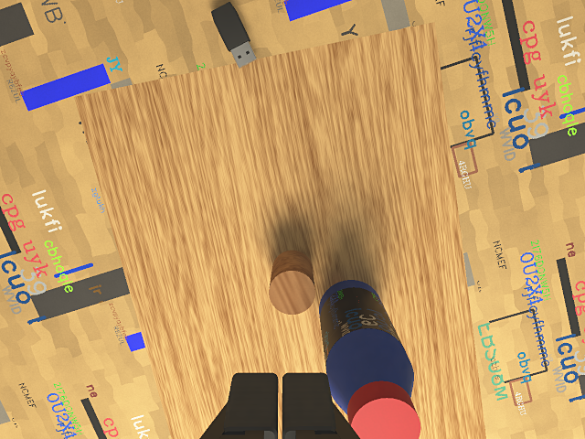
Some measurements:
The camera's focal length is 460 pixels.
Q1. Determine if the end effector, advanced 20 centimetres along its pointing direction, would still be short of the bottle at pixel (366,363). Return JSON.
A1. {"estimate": false}

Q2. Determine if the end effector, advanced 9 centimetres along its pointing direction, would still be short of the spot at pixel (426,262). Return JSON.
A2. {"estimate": true}

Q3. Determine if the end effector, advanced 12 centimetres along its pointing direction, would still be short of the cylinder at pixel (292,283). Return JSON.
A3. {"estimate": true}

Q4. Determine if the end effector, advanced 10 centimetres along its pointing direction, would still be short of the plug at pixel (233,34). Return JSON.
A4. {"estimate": true}

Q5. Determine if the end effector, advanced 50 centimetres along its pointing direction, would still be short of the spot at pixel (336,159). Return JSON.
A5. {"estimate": false}

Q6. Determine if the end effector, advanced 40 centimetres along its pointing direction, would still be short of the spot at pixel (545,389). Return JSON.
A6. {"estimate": false}

